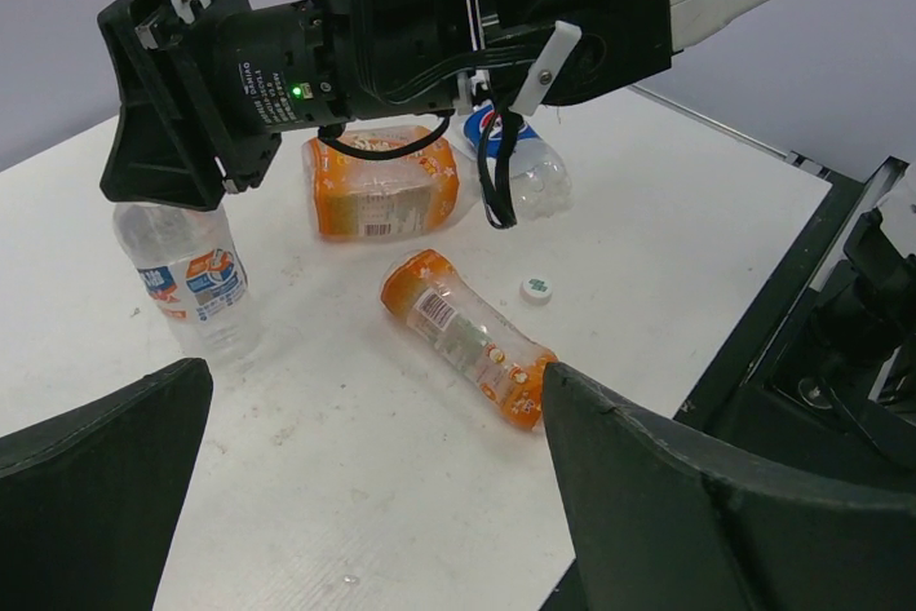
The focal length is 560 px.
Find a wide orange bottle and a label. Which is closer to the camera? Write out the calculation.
Wide orange bottle: pixel (498, 358), depth ≈ 43.6 cm
Label: pixel (193, 287), depth ≈ 37.6 cm
Compare the depths: 37.6 < 43.6
Closer: label
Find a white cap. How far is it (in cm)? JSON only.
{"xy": [535, 284], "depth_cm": 54.1}
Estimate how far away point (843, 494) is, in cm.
6.5
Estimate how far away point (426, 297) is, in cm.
46.9
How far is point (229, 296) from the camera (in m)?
0.40
